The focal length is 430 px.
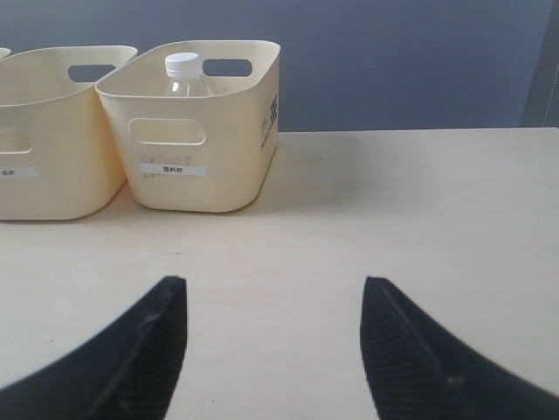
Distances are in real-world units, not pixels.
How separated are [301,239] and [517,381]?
0.37m

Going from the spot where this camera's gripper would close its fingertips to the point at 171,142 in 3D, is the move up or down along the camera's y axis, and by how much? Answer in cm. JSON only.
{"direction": "up", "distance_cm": 8.4}

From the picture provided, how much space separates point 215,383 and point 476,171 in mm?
413

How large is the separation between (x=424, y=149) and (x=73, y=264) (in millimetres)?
464

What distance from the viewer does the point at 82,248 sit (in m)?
0.45

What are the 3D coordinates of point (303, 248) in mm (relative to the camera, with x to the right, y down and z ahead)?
(25, 57, 431)

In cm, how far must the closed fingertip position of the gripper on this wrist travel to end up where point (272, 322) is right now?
24.2

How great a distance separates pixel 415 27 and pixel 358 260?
0.64 metres

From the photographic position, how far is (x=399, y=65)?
36.14 inches

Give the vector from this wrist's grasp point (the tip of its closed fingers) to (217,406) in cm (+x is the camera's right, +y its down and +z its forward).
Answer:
(-4.0, 11.2, 17.1)

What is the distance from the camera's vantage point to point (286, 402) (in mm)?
290

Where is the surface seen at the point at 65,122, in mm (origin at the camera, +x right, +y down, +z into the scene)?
(-213, -69, 434)

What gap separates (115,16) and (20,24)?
0.23m

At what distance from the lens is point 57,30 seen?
95.6cm

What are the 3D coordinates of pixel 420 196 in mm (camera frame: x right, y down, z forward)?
(166, 5, 503)

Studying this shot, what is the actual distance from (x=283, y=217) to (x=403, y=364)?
1.290 feet

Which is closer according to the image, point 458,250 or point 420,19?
point 458,250

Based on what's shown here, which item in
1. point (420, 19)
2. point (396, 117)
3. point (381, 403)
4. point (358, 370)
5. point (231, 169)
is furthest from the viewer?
point (396, 117)

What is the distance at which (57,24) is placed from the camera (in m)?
0.95

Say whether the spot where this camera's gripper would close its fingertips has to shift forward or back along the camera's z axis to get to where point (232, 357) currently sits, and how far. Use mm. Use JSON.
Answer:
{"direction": "forward", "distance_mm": 203}

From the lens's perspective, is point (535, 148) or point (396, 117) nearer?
point (535, 148)

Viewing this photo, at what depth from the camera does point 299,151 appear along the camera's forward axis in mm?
623

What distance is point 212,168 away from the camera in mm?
453

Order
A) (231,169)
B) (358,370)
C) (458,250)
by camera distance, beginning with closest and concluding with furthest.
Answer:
1. (358,370)
2. (458,250)
3. (231,169)

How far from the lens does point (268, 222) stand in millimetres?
473

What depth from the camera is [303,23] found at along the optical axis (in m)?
0.89
